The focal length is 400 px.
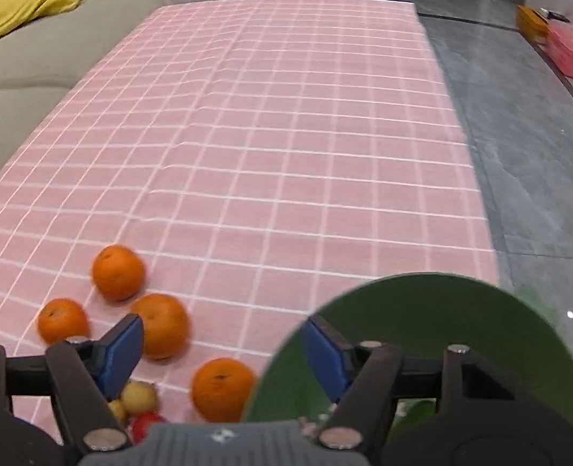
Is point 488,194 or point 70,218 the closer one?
point 70,218

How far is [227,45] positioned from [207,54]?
0.05 meters

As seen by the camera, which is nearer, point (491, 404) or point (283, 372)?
point (491, 404)

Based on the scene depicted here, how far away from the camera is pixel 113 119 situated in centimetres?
50.3

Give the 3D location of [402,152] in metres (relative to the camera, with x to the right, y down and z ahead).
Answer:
(0.129, -0.087, 0.423)

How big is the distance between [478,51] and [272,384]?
1839 mm

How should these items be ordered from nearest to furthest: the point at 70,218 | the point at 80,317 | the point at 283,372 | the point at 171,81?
the point at 283,372, the point at 80,317, the point at 70,218, the point at 171,81

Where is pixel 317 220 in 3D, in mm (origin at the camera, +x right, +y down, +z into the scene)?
(28, -11, 363)

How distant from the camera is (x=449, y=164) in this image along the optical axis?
0.41 m

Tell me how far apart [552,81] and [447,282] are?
5.658ft

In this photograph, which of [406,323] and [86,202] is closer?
[406,323]

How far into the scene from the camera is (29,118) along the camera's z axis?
56.6 centimetres

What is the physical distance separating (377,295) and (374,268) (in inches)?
4.10

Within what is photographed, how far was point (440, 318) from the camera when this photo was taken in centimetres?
23.5

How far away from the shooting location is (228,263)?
336mm

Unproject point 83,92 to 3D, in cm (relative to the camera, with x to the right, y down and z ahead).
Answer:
(-32.9, -23.5, 57.2)

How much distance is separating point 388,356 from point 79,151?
48.9 cm

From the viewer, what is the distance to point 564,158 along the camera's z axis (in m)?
1.04

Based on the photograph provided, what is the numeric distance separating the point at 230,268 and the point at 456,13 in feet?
7.43

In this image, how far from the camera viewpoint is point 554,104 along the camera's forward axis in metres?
1.25

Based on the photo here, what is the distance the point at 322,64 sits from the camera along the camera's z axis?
570 millimetres

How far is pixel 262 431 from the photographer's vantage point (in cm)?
5.8

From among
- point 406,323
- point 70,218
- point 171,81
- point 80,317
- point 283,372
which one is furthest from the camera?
point 171,81
